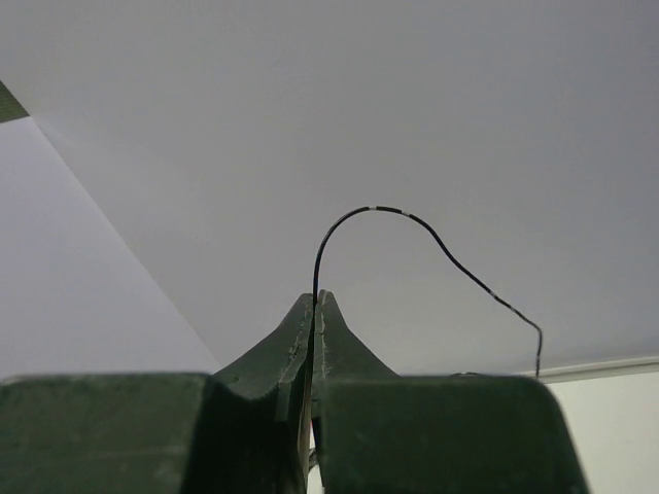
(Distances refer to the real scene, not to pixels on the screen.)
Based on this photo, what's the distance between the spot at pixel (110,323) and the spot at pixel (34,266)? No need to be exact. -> 7 in
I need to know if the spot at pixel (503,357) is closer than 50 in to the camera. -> Yes
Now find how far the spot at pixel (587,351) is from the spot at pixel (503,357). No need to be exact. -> 6 in
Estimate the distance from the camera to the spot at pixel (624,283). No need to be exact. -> 26 in
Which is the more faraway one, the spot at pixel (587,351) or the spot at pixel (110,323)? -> The spot at pixel (110,323)
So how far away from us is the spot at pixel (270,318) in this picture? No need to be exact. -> 39 in
